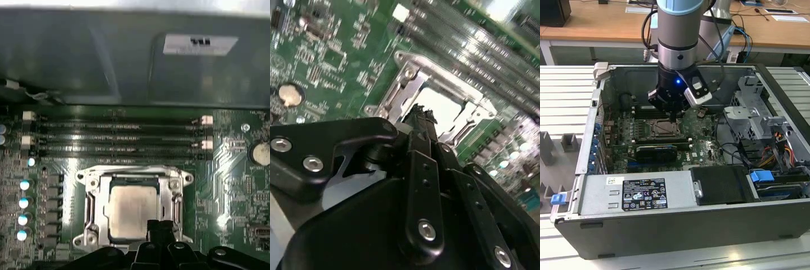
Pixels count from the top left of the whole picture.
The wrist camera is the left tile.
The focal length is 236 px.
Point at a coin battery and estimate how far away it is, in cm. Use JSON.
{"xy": [263, 152], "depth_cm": 20.5}
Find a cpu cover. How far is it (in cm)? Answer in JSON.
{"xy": [134, 172], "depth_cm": 20.2}
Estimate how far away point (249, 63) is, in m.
0.118
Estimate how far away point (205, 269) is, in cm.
9.1
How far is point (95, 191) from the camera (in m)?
0.200
